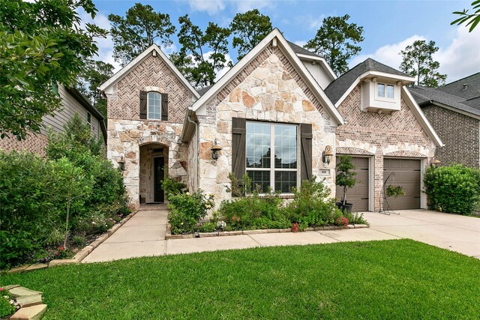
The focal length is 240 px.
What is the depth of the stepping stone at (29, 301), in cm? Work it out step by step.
Endpoints: (17, 302), (42, 299)
Actual size ≈ 27.1 cm
Size in pixels = sqrt((42 - 17)^2 + (302 - 299)^2) = 25 px
Distance from the camera = focal length * actual size / size in pixels = 240 * 27.1 / 25 = 260.2 cm
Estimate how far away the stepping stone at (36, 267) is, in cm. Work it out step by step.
Endpoints: (25, 268), (47, 265)
Actual size ≈ 33.5 cm
Size in pixels = sqrt((47 - 25)^2 + (268 - 265)^2) = 22 px
Distance from the camera = focal length * actual size / size in pixels = 240 * 33.5 / 22 = 365.5 cm
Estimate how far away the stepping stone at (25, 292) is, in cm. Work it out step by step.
Endpoints: (10, 293), (40, 291)
Actual size ≈ 34.5 cm
Size in pixels = sqrt((40 - 10)^2 + (293 - 291)^2) = 30 px
Distance from the camera = focal length * actual size / size in pixels = 240 * 34.5 / 30 = 276.0 cm
